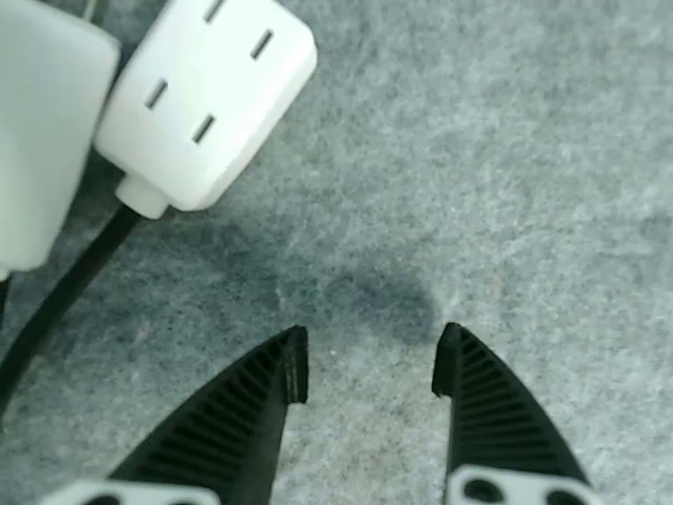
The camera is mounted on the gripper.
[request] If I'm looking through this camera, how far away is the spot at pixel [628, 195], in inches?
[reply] 5.1 inches
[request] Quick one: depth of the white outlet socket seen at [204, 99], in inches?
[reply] 4.1 inches
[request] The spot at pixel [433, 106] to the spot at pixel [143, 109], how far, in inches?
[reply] 2.8 inches
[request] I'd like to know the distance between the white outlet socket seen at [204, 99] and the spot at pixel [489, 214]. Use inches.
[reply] 3.1 inches
